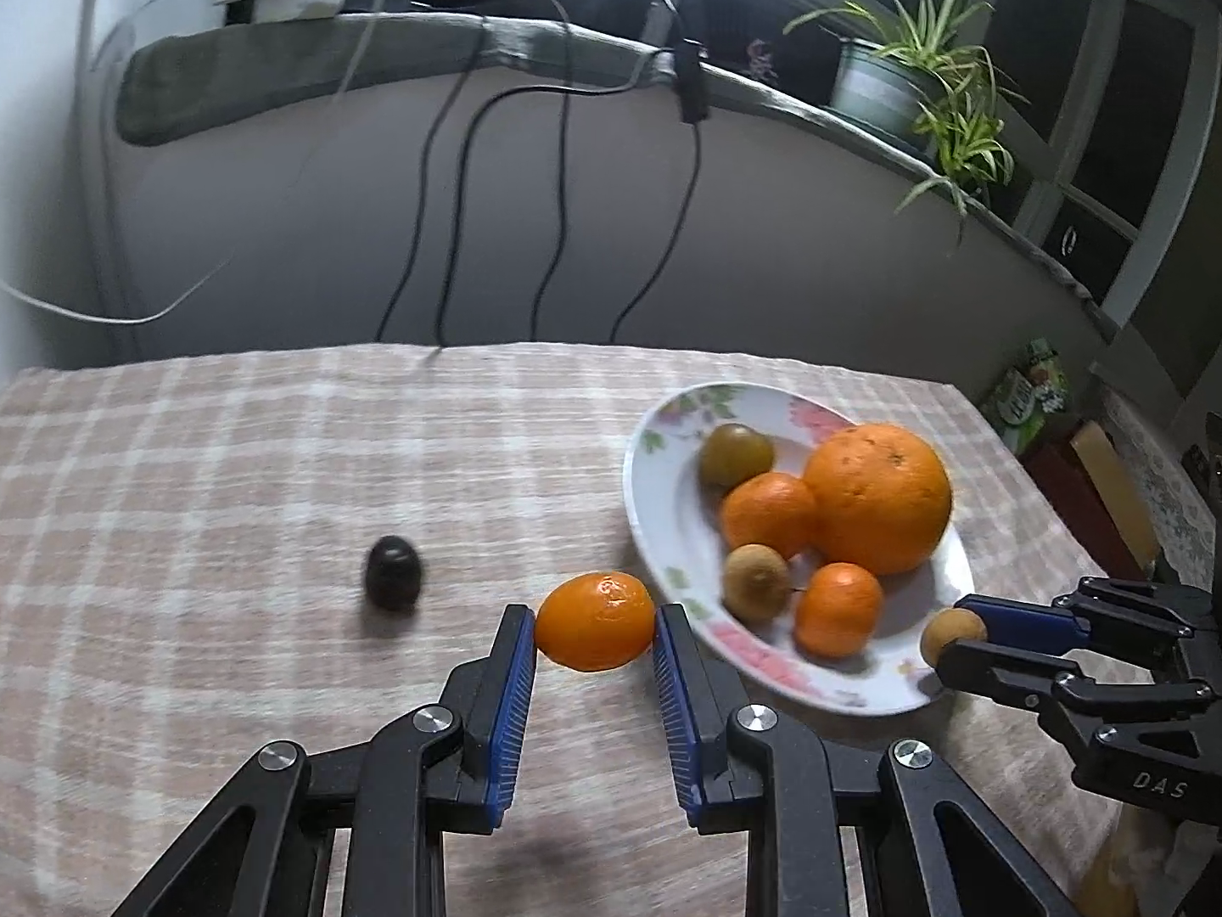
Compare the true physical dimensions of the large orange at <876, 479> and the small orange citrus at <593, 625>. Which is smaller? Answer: the small orange citrus
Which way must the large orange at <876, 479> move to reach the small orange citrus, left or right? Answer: left
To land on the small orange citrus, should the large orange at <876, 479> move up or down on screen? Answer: down
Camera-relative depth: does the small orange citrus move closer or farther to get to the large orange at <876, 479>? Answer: farther
